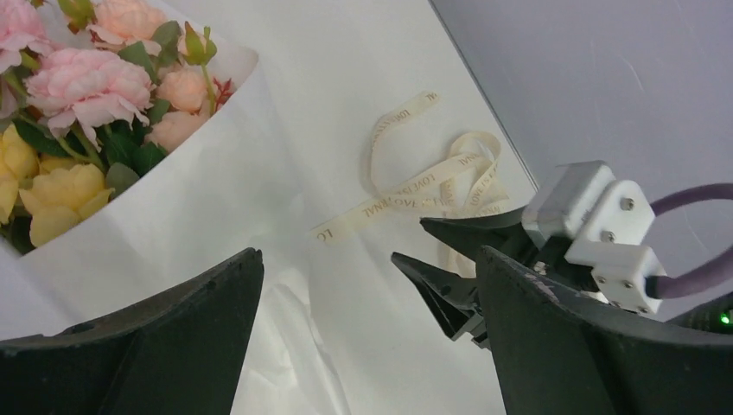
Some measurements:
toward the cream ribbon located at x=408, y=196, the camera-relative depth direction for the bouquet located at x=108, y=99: farther
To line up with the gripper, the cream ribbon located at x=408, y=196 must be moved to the left in this image.
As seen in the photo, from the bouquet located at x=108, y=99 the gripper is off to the right.
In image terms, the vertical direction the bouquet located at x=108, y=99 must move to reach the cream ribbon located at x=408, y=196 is down.
